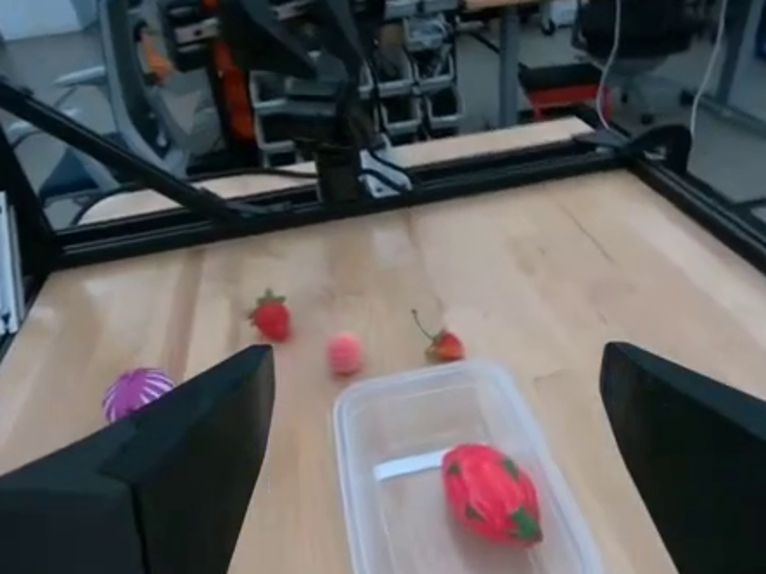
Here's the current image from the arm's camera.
Which way would you flick the smooth red toy strawberry at [270, 317], left or right from the camera's view, to shrink its gap to the red toy fruit at [490, 486]?
=> right
Assuming they are the same real size, which would fill more of this camera's frame, the smooth red toy strawberry at [270, 317] or the red toy fruit at [490, 486]?
=> the red toy fruit
Using the usual image convention with the origin at the top-left corner, which has a smaller row index: the red toy fruit at [490, 486] or the smooth red toy strawberry at [270, 317]?
=> the smooth red toy strawberry
Suppose an object were set at the exact midpoint of the smooth red toy strawberry at [270, 317] and the red toy fruit at [490, 486]. Would it show up left of the smooth red toy strawberry at [270, 317] in the image?
=> no
If a sensor reports each object's distance from the lens in meters, which reading would be lower, the smooth red toy strawberry at [270, 317] or the red toy fruit at [490, 486]?
=> the red toy fruit
